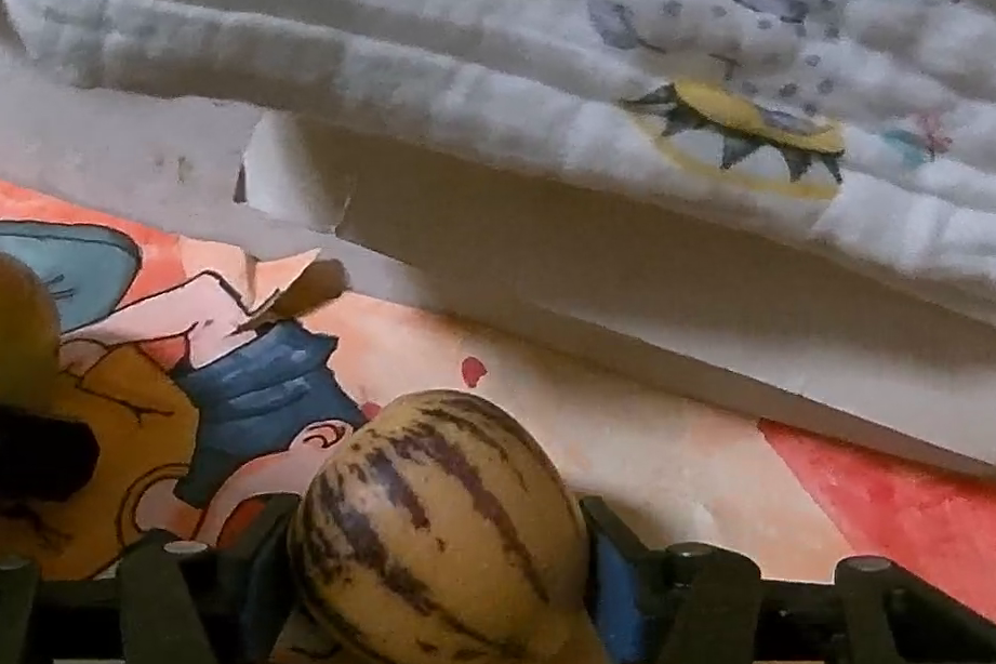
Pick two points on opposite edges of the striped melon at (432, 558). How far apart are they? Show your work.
Actual size ~ 4.1 cm
Endpoints: (334, 637), (551, 465)
Size in pixels = sqrt((551 - 334)**2 + (637 - 465)**2) = 277 px
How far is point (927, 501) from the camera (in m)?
0.166
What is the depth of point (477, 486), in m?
0.111
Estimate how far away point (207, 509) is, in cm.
17.3
